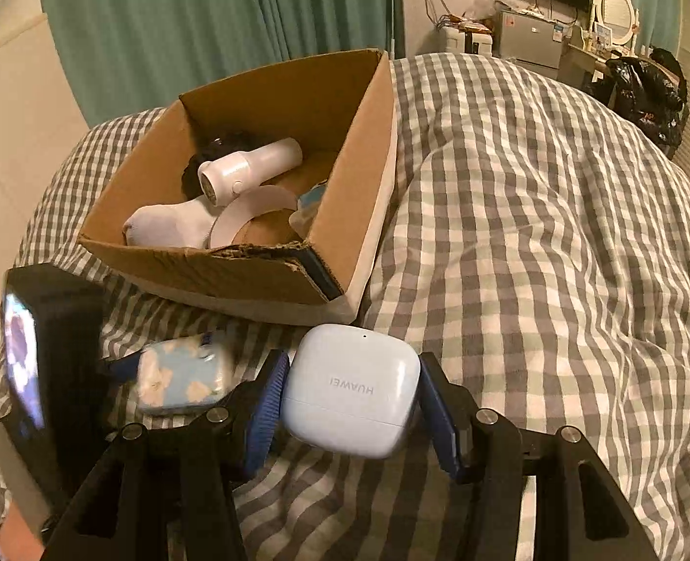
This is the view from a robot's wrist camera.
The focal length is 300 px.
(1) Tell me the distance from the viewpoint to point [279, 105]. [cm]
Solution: Approximately 23.9 cm.
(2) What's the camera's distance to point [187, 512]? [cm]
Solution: Roughly 4.1 cm.
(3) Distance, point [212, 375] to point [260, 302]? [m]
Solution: About 0.064 m.
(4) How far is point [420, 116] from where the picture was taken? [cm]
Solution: It's 24.8 cm away.
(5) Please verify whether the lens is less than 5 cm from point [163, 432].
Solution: No
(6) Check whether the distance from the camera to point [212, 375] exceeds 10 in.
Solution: No
